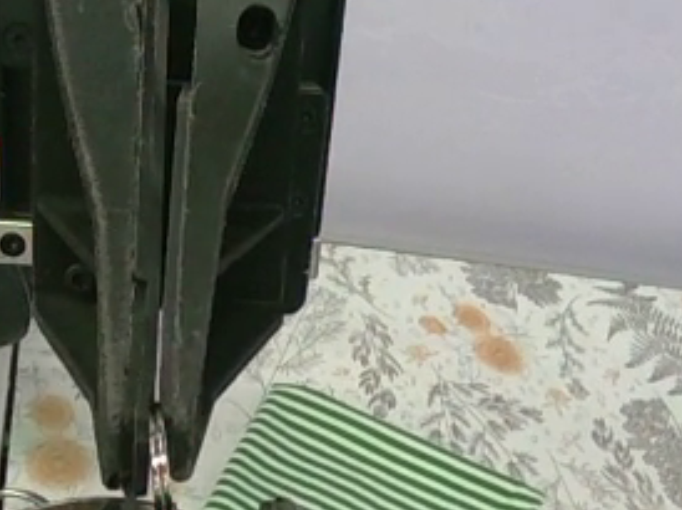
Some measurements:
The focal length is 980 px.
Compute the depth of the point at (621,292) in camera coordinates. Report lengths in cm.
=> That's 87.7 cm.
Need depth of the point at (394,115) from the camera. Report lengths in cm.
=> The depth is 83.0 cm.
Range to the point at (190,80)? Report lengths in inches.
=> The depth is 6.8 in.
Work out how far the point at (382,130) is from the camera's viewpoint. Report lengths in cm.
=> Estimated at 83.6 cm.
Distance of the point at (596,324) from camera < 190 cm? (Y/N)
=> Y
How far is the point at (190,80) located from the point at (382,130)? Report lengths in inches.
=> The distance is about 26.3 in.
